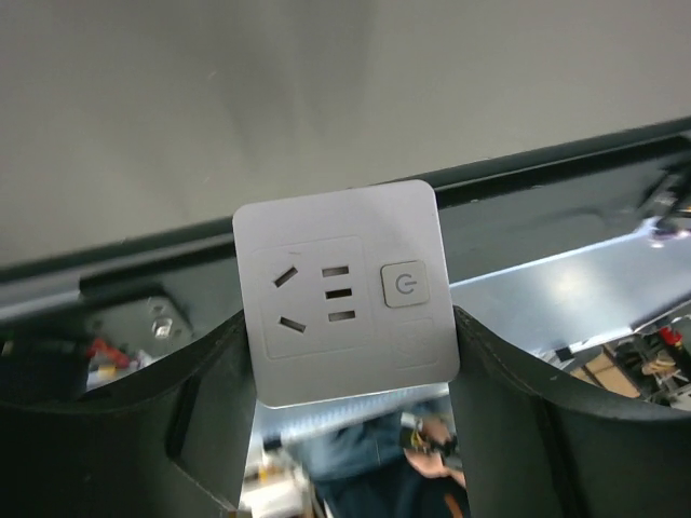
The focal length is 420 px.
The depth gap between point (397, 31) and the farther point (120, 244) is 6 cm.
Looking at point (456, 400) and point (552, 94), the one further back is point (552, 94).
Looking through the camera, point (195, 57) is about 17 cm away.
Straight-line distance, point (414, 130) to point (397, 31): 6 cm.
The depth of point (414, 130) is 24 cm.
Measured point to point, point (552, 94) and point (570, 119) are 3 cm apart.
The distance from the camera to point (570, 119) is 27 cm.
